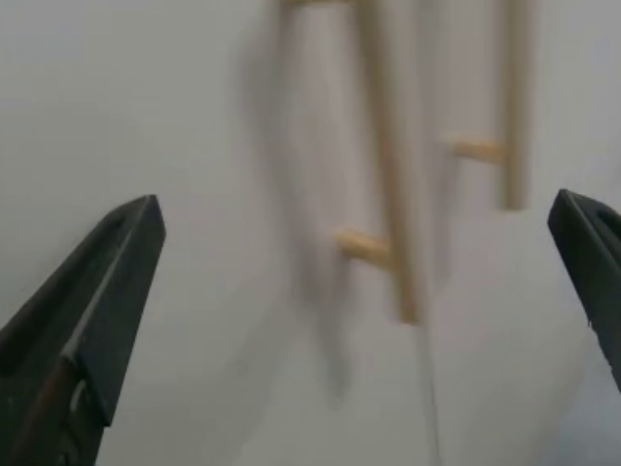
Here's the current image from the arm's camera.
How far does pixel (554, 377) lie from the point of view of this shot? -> 20.9 in
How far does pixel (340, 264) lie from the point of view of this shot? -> 8.3 in
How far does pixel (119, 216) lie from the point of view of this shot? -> 4.4 in
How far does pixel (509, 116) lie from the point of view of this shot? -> 8.7 in
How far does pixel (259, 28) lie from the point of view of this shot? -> 5.8 in
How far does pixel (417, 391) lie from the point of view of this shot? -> 11.6 in
